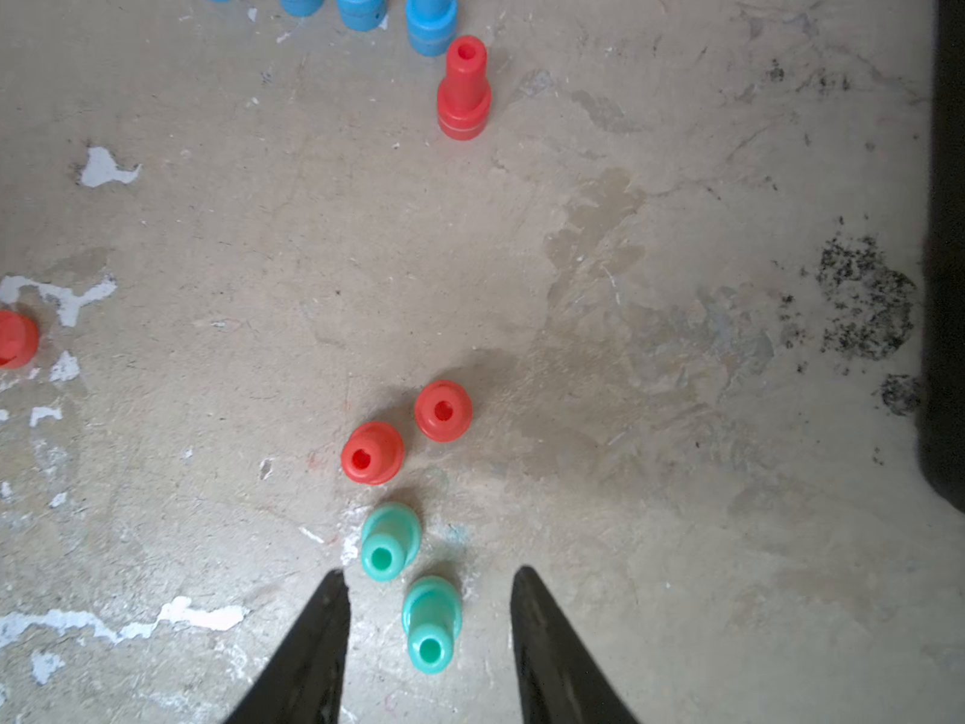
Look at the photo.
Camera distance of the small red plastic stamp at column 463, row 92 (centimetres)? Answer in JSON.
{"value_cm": 18.3}
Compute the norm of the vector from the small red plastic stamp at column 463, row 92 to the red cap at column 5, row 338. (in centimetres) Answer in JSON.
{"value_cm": 24.8}
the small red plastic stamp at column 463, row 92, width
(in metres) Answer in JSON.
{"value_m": 0.023}
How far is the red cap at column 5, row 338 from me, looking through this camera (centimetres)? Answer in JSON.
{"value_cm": 20.1}
